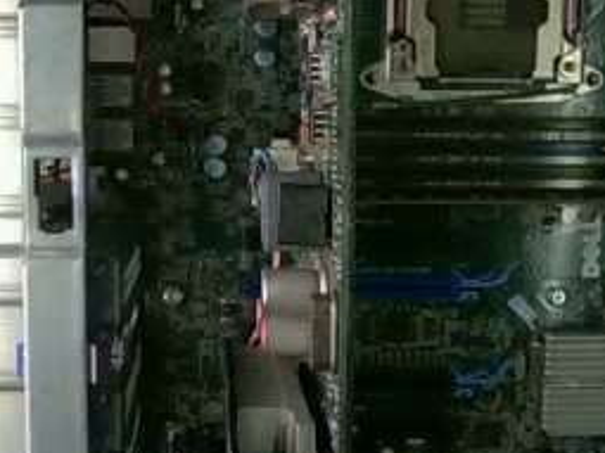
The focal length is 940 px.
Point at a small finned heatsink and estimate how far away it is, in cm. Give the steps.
Pixel: (591, 385)
Opposite edges: (591, 333), (591, 437)
Size in pixels = 437 - 333 = 104 px
True size ≈ 4.6 cm
Distance from the camera = focal length · true size / size in pixels = 940 · 4.6 / 104 = 41.6 cm
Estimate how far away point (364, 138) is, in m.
0.394
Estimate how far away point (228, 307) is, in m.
0.400
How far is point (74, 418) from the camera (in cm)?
25.0
